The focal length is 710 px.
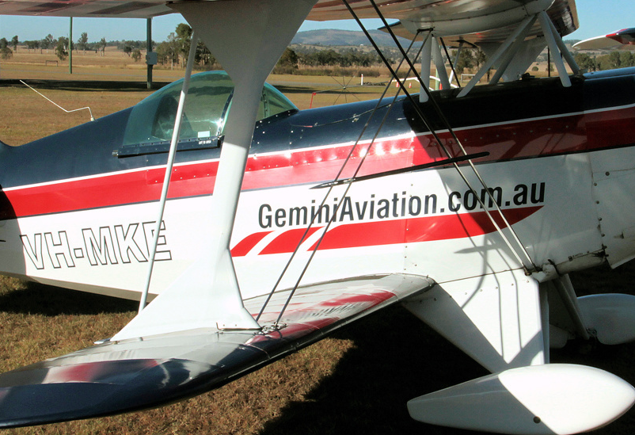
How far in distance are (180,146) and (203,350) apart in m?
2.16

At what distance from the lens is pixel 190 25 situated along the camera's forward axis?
135 inches

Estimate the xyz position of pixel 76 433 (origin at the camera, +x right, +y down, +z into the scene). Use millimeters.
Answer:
(-1369, 1228, 3985)

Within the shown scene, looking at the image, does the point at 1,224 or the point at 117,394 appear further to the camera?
the point at 1,224

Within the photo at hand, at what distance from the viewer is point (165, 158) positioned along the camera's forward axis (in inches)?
192

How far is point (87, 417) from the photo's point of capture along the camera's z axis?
2180 mm

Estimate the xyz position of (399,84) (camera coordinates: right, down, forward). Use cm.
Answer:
(47, -76, 408)

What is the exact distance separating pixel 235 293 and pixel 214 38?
46.7 inches

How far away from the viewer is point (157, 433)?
4.01 meters

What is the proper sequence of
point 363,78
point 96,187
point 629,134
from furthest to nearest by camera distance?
1. point 363,78
2. point 96,187
3. point 629,134

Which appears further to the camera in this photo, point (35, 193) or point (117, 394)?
point (35, 193)

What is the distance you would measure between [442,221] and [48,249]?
2.97 meters

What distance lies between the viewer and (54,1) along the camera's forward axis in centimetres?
352

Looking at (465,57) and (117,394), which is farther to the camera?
(465,57)

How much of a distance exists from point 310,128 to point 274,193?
483 mm

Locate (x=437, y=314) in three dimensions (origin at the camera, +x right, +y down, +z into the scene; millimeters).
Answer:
(730, 593, 4265)

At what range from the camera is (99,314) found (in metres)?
6.07

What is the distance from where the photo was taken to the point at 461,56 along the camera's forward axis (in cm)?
602

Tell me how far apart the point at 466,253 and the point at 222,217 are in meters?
1.67

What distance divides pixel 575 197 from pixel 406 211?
989 millimetres

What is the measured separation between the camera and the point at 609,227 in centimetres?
414

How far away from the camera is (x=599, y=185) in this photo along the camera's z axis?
4.10 metres

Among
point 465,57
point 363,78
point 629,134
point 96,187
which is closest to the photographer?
point 629,134
